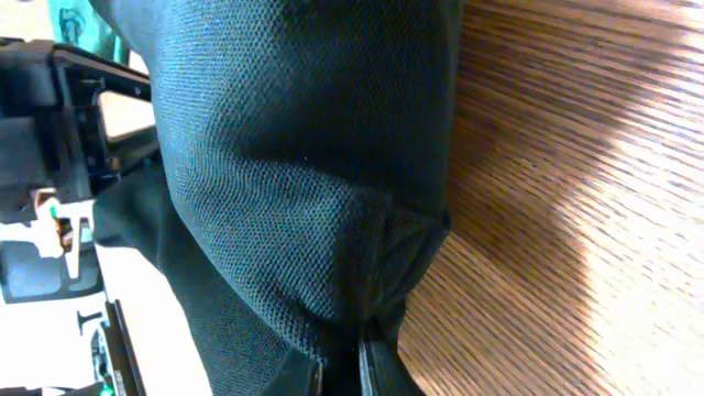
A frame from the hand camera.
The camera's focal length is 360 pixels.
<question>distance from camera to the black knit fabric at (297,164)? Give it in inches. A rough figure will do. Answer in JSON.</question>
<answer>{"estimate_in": 4}</answer>
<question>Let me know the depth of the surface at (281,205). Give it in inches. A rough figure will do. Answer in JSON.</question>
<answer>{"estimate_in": 4}</answer>
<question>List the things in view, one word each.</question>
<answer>Fabric, table, gripper</answer>
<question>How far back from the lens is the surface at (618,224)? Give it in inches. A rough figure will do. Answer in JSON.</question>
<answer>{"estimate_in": 3}</answer>
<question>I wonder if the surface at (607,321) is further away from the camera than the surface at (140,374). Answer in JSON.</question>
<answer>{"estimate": false}</answer>
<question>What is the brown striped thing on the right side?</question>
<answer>It is a wood-grain surface, like a tabletop.</answer>
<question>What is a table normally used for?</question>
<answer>Holding things up</answer>
